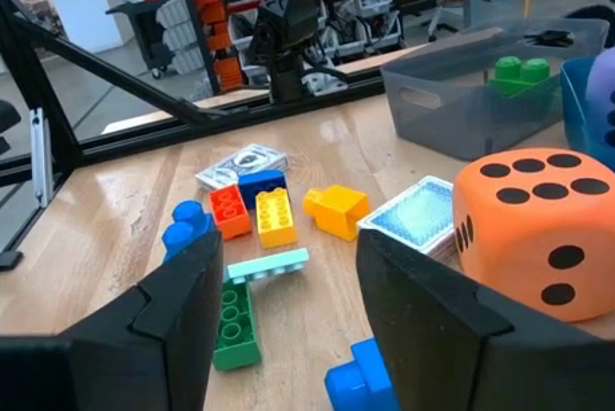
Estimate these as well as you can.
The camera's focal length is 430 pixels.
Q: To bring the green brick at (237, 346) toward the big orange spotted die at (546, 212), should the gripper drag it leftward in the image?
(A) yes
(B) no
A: (B)
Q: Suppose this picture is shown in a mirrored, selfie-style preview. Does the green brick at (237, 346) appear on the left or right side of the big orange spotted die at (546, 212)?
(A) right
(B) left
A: (A)
